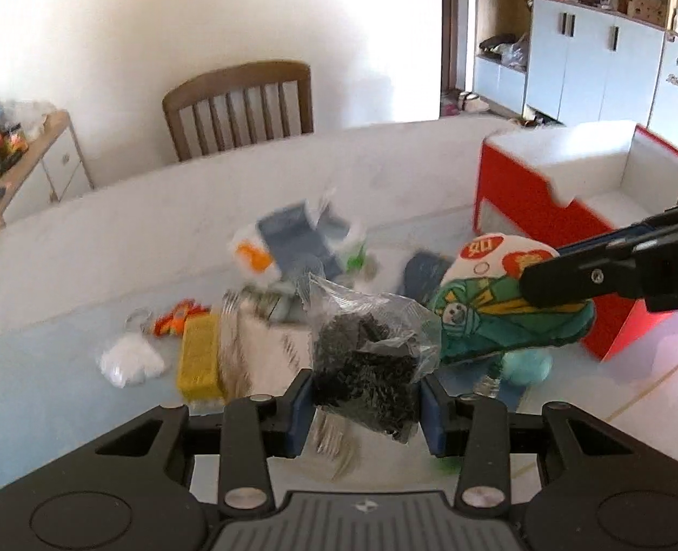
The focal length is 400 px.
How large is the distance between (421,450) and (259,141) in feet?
3.865

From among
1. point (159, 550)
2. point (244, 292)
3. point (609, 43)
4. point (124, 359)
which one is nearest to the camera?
point (159, 550)

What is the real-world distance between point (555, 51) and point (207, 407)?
2.660 metres

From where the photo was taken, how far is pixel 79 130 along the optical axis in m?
1.043

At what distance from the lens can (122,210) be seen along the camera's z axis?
533mm

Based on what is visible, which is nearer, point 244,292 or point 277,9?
point 244,292

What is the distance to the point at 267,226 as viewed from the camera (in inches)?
13.46

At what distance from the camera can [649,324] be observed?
0.277 m

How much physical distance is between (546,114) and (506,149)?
8.003ft

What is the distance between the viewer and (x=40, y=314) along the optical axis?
0.380m

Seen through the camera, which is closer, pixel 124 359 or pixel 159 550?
pixel 159 550

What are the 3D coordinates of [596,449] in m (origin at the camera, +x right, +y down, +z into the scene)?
(0.056, 0.038, 0.070)

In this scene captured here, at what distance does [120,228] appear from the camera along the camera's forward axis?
1.622 ft

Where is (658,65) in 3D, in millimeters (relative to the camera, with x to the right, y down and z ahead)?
(1554, -1061, 1324)

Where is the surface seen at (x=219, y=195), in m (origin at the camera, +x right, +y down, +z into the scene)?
(-0.162, -0.108, 0.526)

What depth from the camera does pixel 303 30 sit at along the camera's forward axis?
1.109 meters

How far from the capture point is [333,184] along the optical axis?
0.522m

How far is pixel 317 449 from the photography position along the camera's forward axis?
0.843 ft

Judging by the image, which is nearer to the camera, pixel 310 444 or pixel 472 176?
pixel 310 444

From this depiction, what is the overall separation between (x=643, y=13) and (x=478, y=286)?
8.056 ft

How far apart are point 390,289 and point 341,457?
0.546ft

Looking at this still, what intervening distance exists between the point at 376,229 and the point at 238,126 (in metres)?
0.936

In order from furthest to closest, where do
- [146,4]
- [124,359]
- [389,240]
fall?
1. [146,4]
2. [389,240]
3. [124,359]
